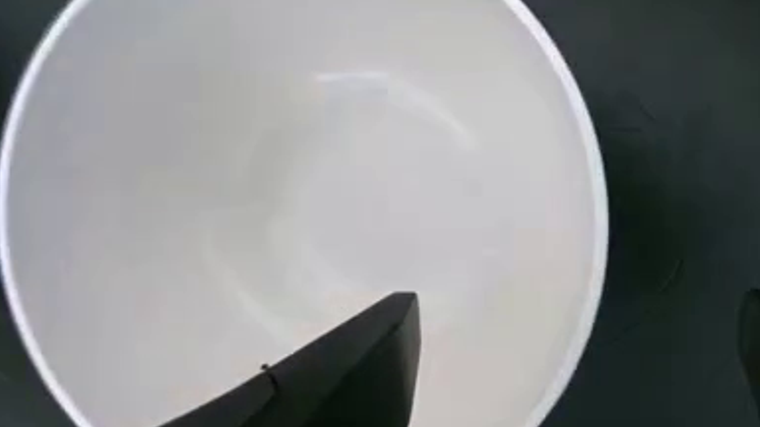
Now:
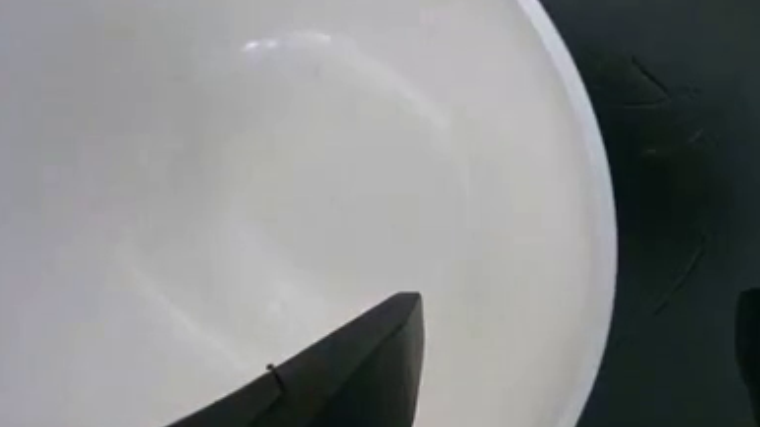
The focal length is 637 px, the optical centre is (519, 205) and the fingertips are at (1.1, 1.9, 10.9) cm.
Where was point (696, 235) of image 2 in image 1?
[680, 246]
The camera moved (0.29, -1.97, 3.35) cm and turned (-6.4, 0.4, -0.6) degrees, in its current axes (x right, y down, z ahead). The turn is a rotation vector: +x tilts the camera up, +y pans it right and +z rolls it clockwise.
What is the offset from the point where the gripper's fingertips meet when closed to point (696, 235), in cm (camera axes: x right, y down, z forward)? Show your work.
In image 1: (680, 246)
Lens distortion: small
With the camera's turn undone = (680, 246) rotated by (6.4, -0.4, 0.6) degrees = (675, 176)
Parallax in y = 176 - 235 = -59 px
Pixels from centre = 176 - 205 = -29 px
Depth = (focal length * move down - pixels from centre * move ahead) / parallax = (637 * (-1.97) - (-29) * 3.35) / (-59) = (-1254.89 - (-97.15)) / (-59) = -1157.74 / (-59) = 19.6 cm
Right of the camera = (x - centre x) * depth / focal length = (696 - 519) * 19.6 / 637 = 5.4 cm
Down from the camera = (y - centre y) * depth / focal length = (235 - 205) * 19.6 / 637 = 0.9 cm
From the fingertips = (right, down, depth) - fingertips = (5.4, 0.9, 19.6) - (1.1, 1.9, 10.9) = (4.3, -1.0, 8.7) cm
If I closed now, would that point be between the fingertips? no
